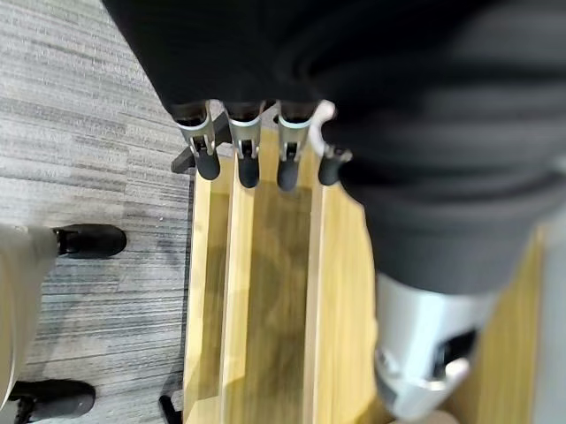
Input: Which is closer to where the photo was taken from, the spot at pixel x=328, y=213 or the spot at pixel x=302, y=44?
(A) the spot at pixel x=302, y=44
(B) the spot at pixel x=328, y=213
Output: A
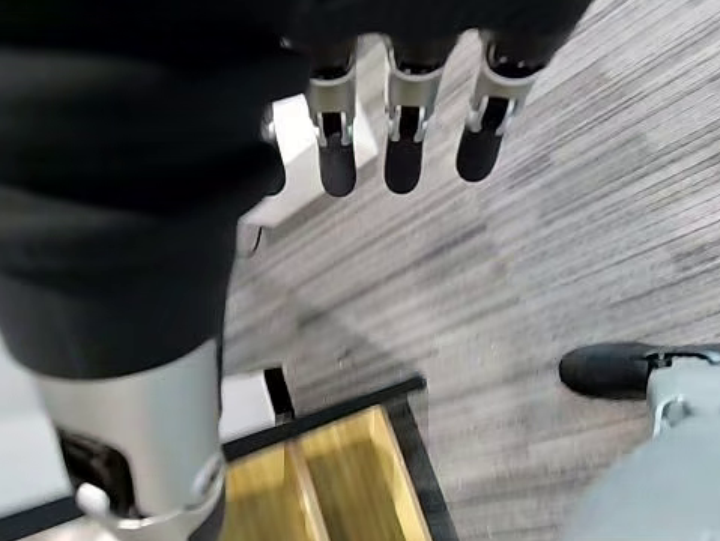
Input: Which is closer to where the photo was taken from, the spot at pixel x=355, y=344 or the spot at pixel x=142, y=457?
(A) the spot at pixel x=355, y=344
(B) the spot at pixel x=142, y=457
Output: B
